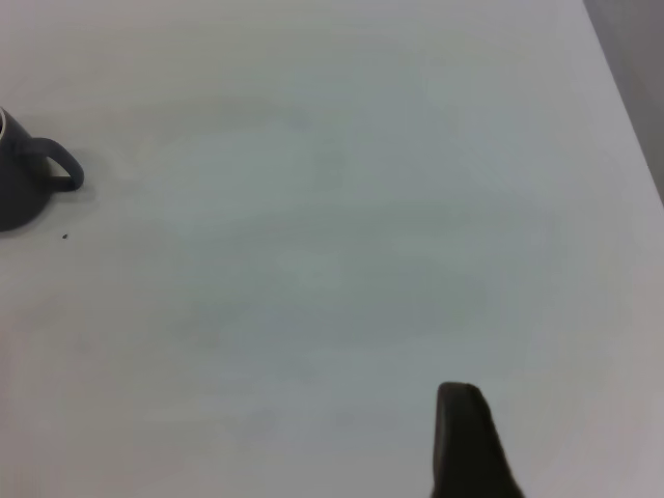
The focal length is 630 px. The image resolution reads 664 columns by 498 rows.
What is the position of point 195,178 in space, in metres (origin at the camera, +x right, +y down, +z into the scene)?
(-0.120, -0.069, 0.578)

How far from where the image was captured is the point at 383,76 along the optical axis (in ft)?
2.087

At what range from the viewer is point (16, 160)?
20.58 inches

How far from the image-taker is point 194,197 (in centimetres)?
56.8

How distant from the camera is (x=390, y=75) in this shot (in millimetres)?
636

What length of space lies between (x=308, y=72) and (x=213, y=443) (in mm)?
374

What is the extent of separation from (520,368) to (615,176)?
21.1 centimetres

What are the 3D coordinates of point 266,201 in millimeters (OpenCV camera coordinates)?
(-54, -47, 565)

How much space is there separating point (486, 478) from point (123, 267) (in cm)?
48.5

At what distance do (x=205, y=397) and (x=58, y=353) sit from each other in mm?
124

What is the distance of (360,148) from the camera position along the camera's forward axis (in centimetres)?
59.2

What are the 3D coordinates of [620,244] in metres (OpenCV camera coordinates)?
(0.249, -0.008, 0.538)

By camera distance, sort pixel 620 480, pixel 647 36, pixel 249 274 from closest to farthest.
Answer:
pixel 620 480 → pixel 249 274 → pixel 647 36

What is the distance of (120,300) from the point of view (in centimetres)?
51.9

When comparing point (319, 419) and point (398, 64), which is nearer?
point (319, 419)

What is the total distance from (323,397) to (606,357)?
22.0 centimetres

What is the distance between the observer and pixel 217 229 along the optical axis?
551 millimetres

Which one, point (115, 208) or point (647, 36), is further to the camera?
point (647, 36)

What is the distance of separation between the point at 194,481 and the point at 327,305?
165 mm

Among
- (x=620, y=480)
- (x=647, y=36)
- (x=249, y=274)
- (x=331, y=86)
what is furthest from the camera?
(x=647, y=36)

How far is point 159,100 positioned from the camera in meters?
0.624

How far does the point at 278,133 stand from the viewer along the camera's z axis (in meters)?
0.602

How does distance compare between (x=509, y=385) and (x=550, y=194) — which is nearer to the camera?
(x=509, y=385)
